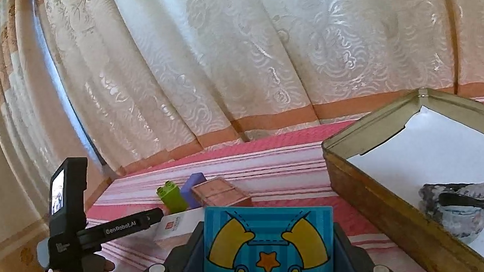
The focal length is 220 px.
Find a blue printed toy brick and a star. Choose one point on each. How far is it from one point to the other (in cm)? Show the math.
Blue printed toy brick: at (256, 246), depth ≈ 9.5 cm
Star: at (268, 262), depth ≈ 9.3 cm
Gap in the image plane ≈ 0.9 cm
Depth gap = 9.5 − 9.3 = 0.2 cm
Distance = √(gap in the image plane² + depth gap²) = √(0.9² + 0.2²) = 0.9 cm
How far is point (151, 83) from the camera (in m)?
0.369
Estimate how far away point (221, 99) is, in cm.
41.3
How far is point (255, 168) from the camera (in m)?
0.333
